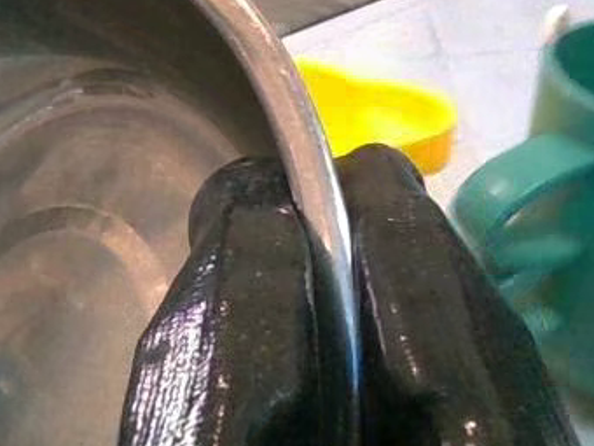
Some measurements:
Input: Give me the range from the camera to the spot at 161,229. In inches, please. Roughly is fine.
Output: 5
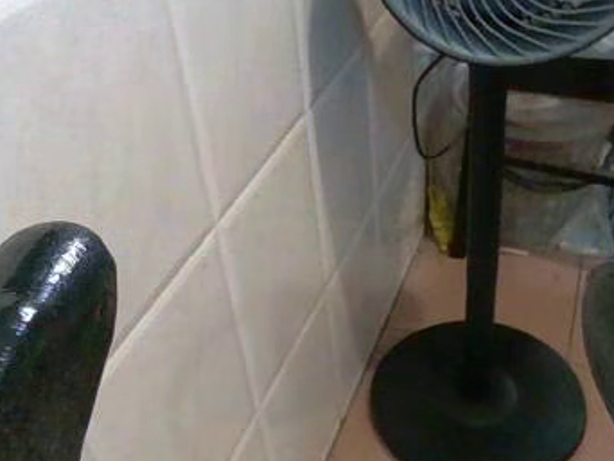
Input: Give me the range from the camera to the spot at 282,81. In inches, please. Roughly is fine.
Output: 25
